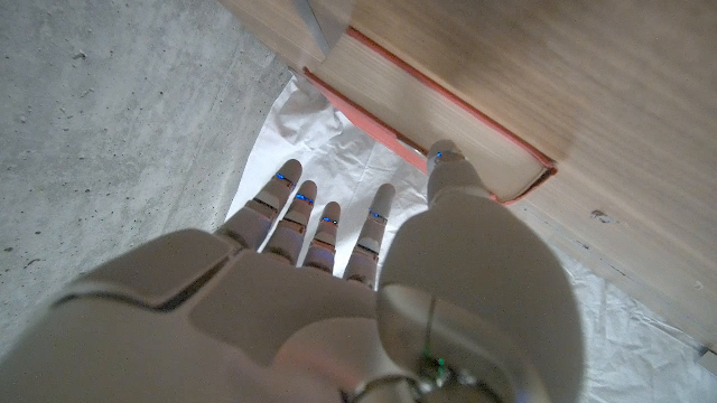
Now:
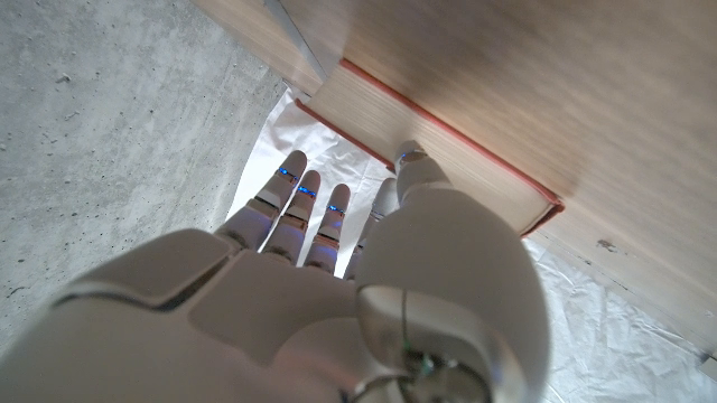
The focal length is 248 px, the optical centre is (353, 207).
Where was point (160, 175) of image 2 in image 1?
[169, 157]
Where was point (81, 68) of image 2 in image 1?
[96, 46]
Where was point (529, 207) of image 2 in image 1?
[523, 171]
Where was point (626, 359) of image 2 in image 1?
[624, 351]
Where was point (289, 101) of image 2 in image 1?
[294, 89]
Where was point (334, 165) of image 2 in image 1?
[338, 154]
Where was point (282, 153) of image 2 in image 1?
[287, 141]
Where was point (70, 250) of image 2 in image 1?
[82, 226]
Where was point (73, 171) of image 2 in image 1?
[87, 148]
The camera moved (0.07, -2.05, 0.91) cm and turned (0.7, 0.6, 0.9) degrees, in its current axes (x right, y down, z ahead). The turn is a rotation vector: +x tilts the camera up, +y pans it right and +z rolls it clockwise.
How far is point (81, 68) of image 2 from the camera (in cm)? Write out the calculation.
In image 1: (96, 46)
Lens distortion: small, but non-square pixels can throw off triangulation
Estimated depth: about 26.7 cm
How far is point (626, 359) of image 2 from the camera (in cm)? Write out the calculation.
In image 1: (624, 351)
Lens distortion: small, but non-square pixels can throw off triangulation
Estimated depth: about 67.3 cm
